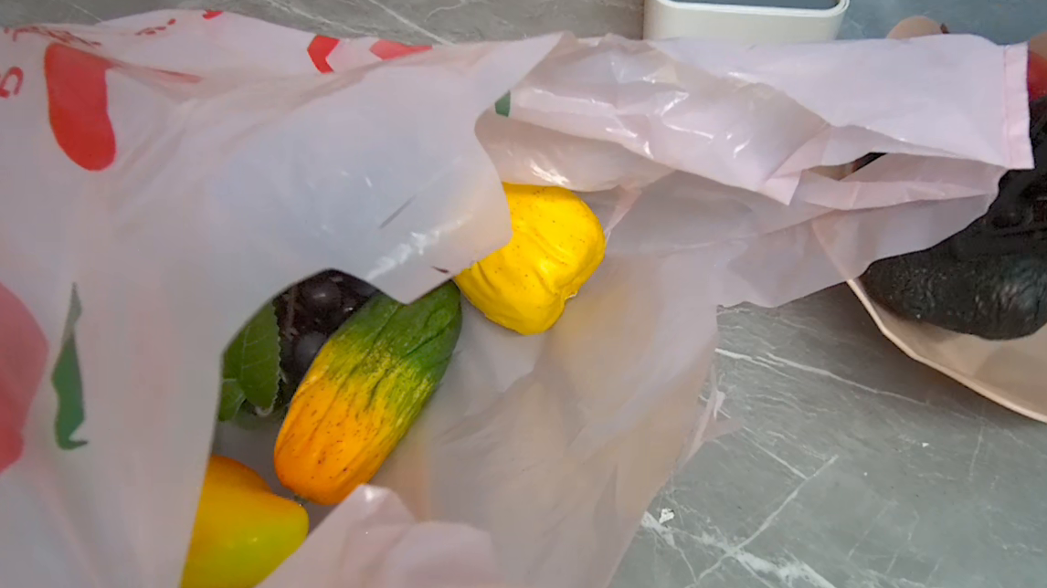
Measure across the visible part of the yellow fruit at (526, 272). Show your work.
Physical size ≈ 6.6 cm
Edge pixels: (499, 323), (570, 192)
Size in the image = √((570 - 499)² + (323 - 192)²) = 149 px
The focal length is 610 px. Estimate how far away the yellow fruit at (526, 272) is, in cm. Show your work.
Distance from the camera = focal length × physical size / size in the image = 610 × 6.6 / 149 = 27.0 cm
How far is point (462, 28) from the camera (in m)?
0.452
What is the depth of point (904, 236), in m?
0.261
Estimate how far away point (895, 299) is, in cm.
30.3
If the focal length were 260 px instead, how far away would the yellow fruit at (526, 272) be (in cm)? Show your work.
Distance from the camera = focal length × physical size / size in the image = 260 × 6.6 / 149 = 11.5 cm
